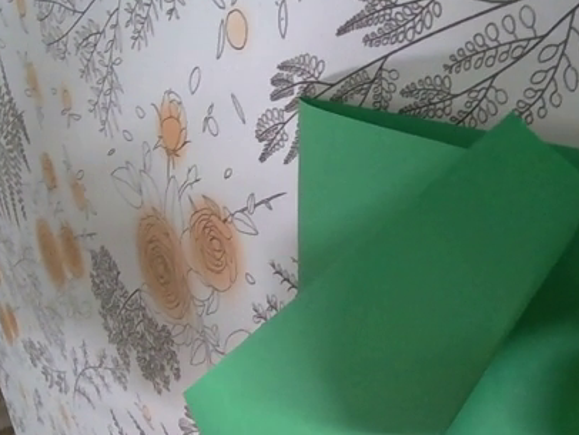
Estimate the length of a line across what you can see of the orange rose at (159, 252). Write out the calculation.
Actual size: about 4.0 cm
Endpoints: (148, 210), (176, 318)
Apparent size = sqrt((176 - 148)^2 + (318 - 210)^2) = 112 px
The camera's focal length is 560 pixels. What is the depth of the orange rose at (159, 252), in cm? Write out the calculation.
Distance = focal length * actual size / apparent size = 560 * 4.0 / 112 = 20.0 cm
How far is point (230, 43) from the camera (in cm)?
13.7
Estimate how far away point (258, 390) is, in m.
0.110
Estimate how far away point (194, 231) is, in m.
0.176
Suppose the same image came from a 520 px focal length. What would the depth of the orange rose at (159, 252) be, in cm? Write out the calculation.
Distance = focal length * actual size / apparent size = 520 * 4.0 / 112 = 18.6 cm
